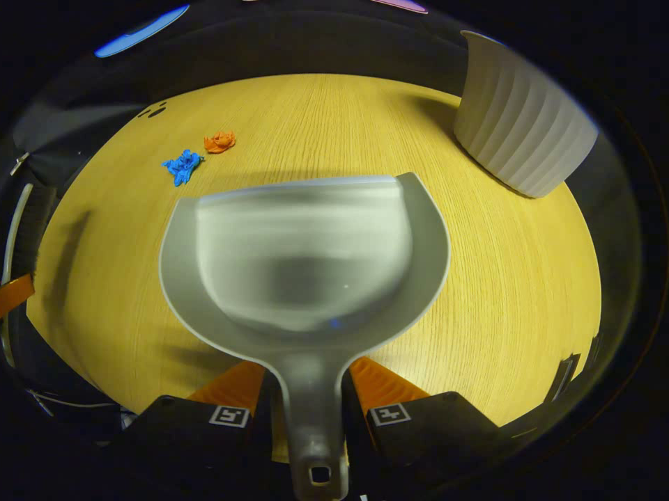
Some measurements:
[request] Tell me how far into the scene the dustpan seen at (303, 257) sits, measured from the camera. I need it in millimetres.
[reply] 160 mm
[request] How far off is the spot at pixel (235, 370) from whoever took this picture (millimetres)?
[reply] 101 mm
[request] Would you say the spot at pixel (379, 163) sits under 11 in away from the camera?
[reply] Yes
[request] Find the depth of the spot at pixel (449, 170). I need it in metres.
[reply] 0.222 m
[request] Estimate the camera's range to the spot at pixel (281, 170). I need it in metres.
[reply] 0.207 m
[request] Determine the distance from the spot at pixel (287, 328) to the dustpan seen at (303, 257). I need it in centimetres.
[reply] 5.8 cm
